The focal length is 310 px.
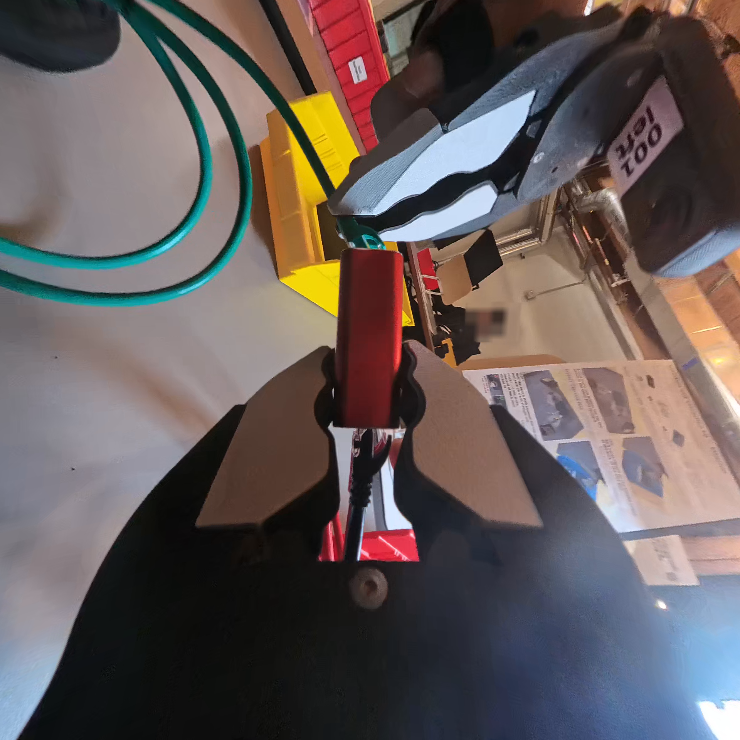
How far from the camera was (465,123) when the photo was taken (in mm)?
122

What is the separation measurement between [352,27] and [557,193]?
184.41 inches

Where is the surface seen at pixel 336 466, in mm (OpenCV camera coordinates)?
(-8, 24, 76)

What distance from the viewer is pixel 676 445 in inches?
21.22

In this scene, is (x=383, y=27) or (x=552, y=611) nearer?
(x=552, y=611)

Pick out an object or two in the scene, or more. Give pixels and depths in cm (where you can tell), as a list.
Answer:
- green cord (195, 217)
- black plug (362, 472): 11.1 cm
- red switch (368, 328): 10.7 cm

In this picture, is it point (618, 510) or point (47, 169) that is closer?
point (47, 169)

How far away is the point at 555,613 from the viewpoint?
0.047 metres

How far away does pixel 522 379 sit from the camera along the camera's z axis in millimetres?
567

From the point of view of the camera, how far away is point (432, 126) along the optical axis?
12.1 cm

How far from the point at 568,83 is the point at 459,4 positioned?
0.175 ft

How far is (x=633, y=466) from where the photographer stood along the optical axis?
0.513 metres

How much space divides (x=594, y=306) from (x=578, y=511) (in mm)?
5585

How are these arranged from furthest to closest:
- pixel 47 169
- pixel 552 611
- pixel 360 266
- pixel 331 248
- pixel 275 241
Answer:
pixel 331 248 → pixel 275 241 → pixel 47 169 → pixel 360 266 → pixel 552 611

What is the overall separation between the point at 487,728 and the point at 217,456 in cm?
6.9

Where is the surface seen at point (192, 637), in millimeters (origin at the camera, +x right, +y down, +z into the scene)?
(-25, 38, 44)

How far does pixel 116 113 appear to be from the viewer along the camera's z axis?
20.3 cm

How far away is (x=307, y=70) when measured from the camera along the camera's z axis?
637 millimetres
